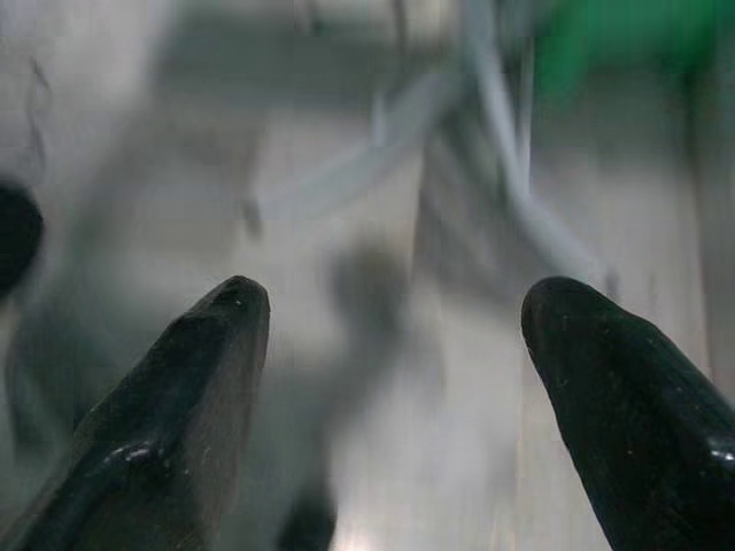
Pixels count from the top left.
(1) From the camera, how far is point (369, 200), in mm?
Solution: 802 mm
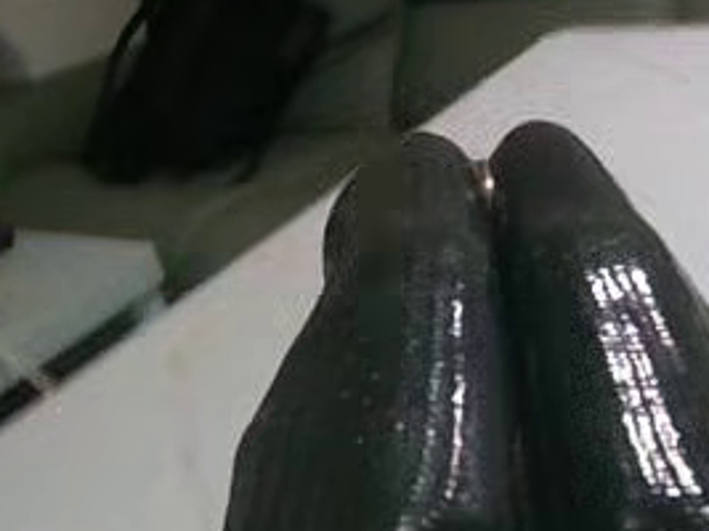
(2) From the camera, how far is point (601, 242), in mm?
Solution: 74 mm
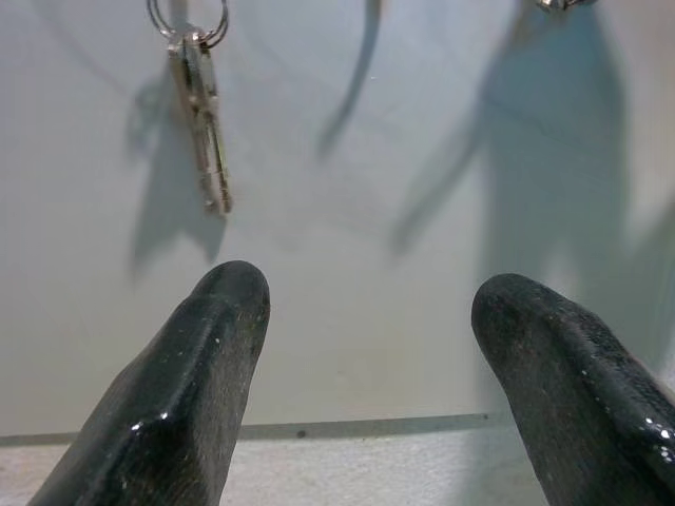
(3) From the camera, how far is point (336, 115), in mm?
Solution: 150 mm
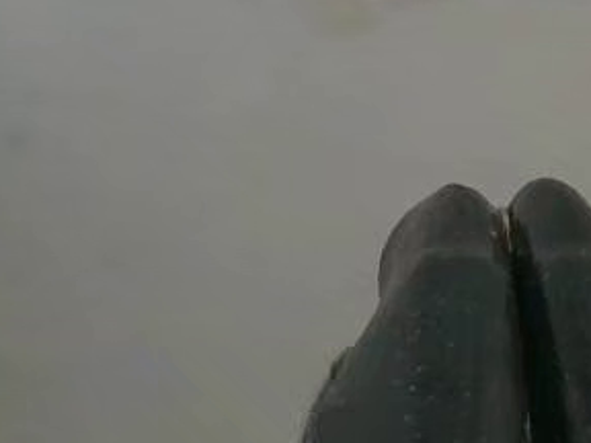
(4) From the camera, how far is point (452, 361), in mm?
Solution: 64 mm
